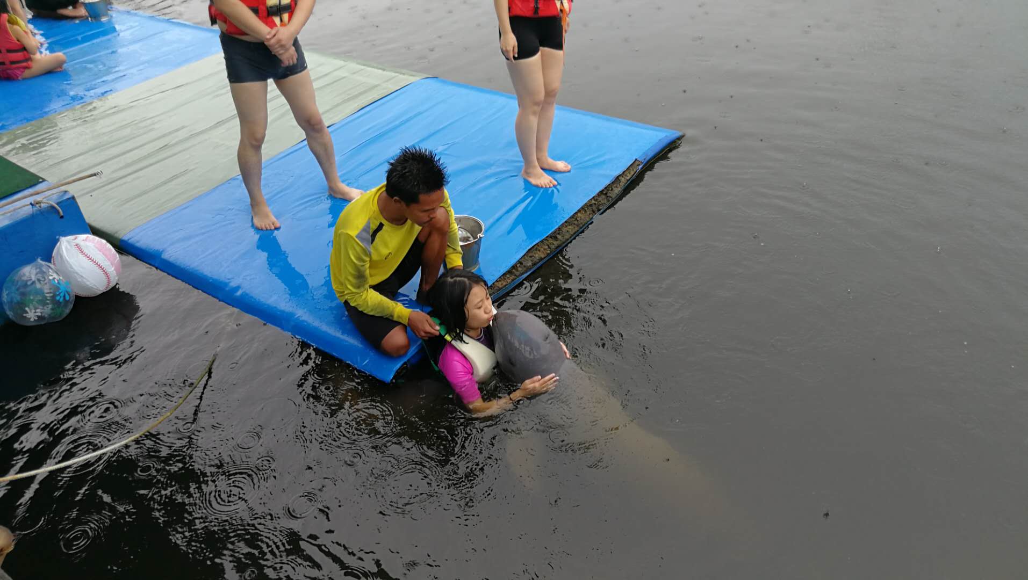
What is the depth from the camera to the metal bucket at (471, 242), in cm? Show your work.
Edges: (467, 215), (475, 270)
True size across the view ~ 33.8 cm
Size in pixels = sqrt((475 - 467)**2 + (270 - 215)**2) = 56 px
Focal length ~ 670 px
Distance from the camera = focal length * true size / size in pixels = 670 * 33.8 / 56 = 404.4 cm
